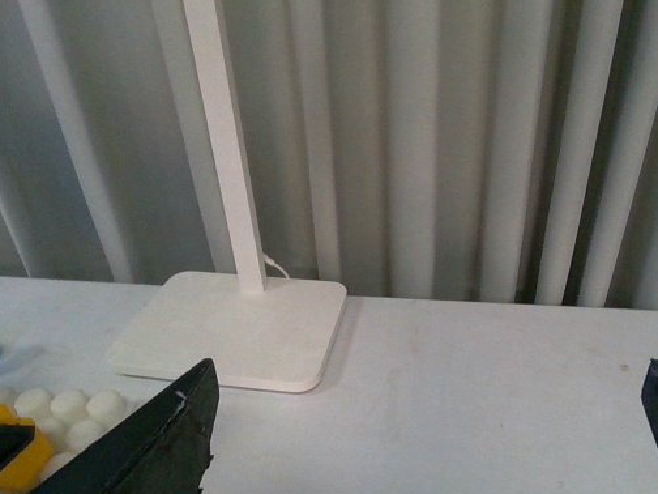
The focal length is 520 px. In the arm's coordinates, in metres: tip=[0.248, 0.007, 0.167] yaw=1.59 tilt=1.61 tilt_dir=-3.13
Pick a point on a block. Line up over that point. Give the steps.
Block: pixel (41, 461)
Spot straight below the gripper: below the picture
Error right in the picture ≈ -0.248 m
Error up in the picture ≈ 0.171 m
Picture right, in the arm's axes = (cos(yaw), sin(yaw)) = (cos(1.59), sin(1.59)) = (-0.019, 1.000)
Picture up, in the arm's axes = (-sin(yaw), cos(yaw)) = (-1.000, -0.019)
Move = error right × picture right + error up × picture up = -0.248 × (-0.019, 1.000) + 0.171 × (-1.000, -0.019) = (-0.166, -0.251) m
Target = tip + move = (0.248, 0.007) + (-0.166, -0.251) = (0.082, -0.244) m
Distance to move = √((-0.166)² + (-0.251)²) = 0.301 m
Already lined up (within 0.02 m)? 0.301 ≥ 0.02, so no
